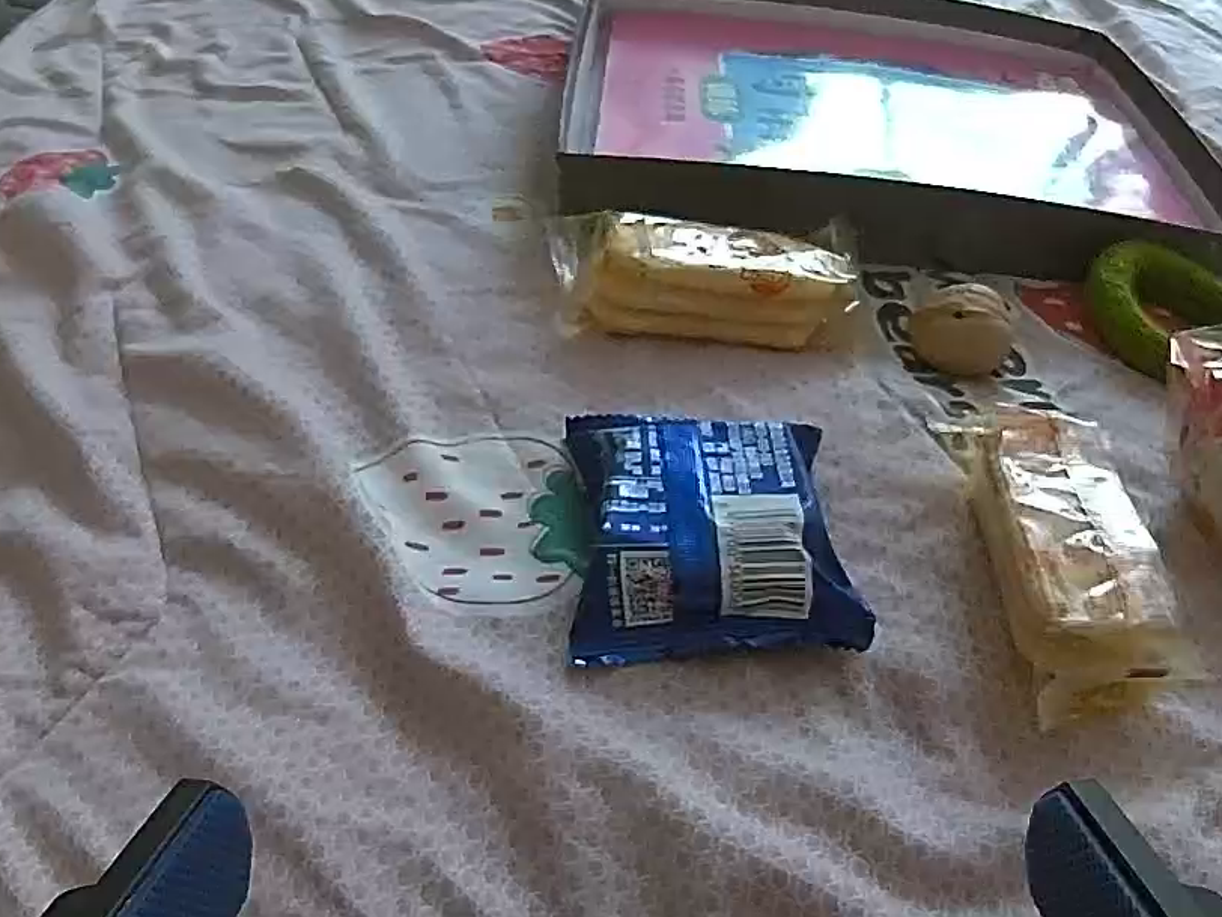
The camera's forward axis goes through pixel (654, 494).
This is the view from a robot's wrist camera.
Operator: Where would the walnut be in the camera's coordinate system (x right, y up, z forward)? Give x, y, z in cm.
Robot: (10.5, 6.3, 28.8)
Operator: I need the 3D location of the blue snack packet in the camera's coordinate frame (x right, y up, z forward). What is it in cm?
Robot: (1.4, -0.4, 21.7)
